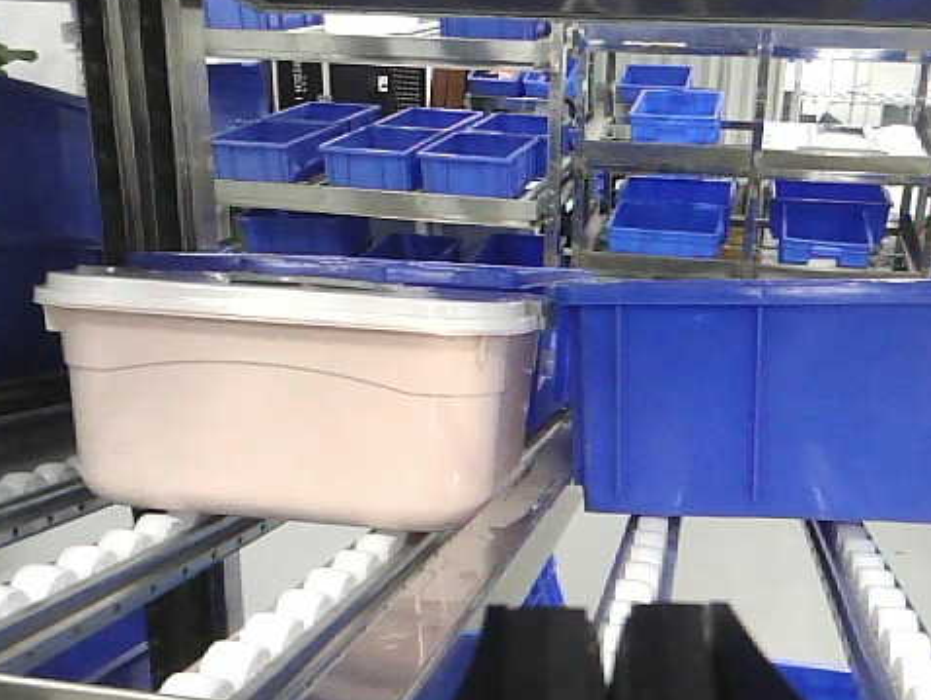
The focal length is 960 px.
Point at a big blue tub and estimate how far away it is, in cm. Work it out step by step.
Location: (883, 402)
Edges: (889, 281), (889, 519)
Size in pixels = 519 - 281 = 238 px
True size ~ 17.3 cm
Distance from the camera = focal length * true size / size in pixels = 960 * 17.3 / 238 = 69.8 cm
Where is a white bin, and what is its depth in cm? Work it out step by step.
Location: (291, 402)
Edges: (68, 374), (526, 411)
Size in pixels = sqrt((526 - 68)**2 + (411 - 374)**2) = 459 px
True size ~ 29.1 cm
Distance from the camera = focal length * true size / size in pixels = 960 * 29.1 / 459 = 60.9 cm
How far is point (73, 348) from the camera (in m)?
0.61
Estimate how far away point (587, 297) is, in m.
0.67
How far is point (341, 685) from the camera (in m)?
0.36
